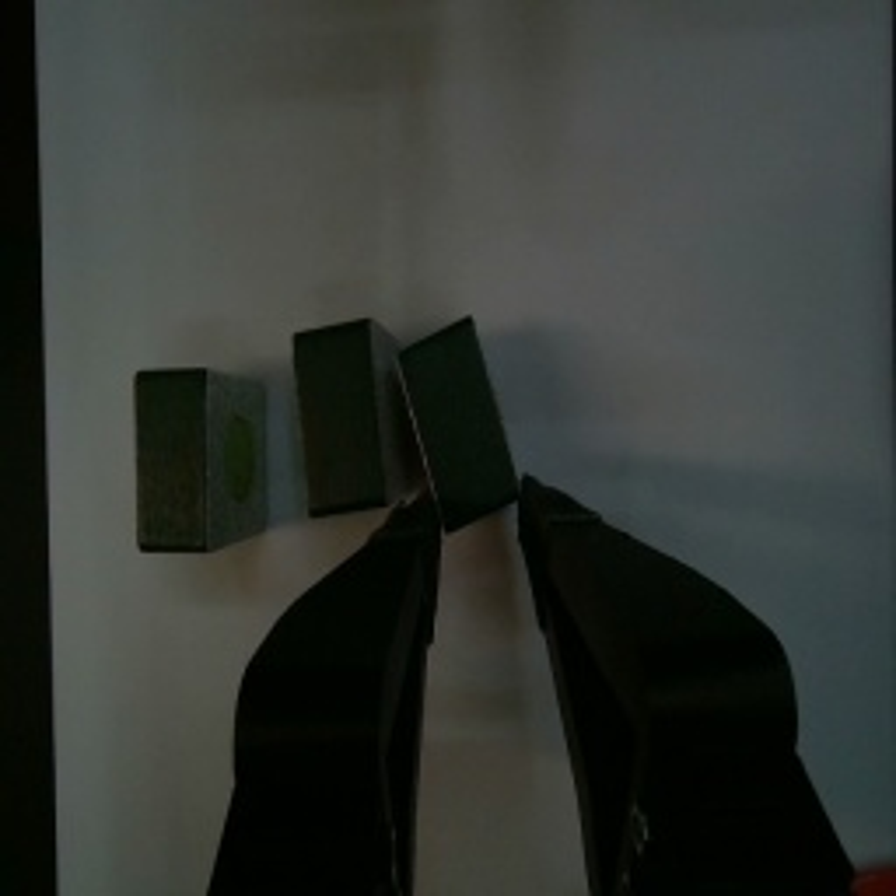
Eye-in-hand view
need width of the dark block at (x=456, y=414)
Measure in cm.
around 2.0 cm
